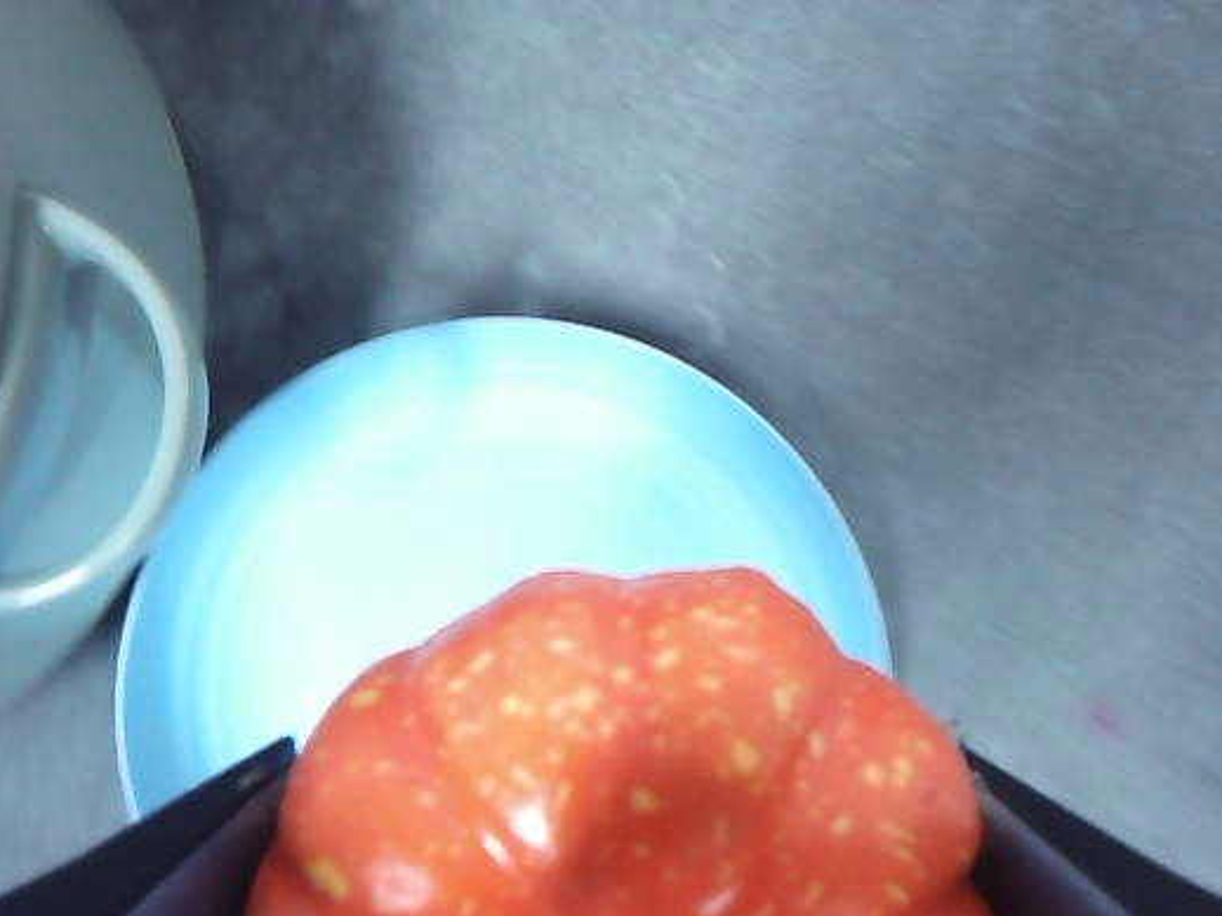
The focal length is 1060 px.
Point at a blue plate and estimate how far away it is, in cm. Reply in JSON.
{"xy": [448, 460], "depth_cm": 29.9}
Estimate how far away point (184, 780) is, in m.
0.289
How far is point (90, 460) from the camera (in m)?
0.206
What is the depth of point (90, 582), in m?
0.180
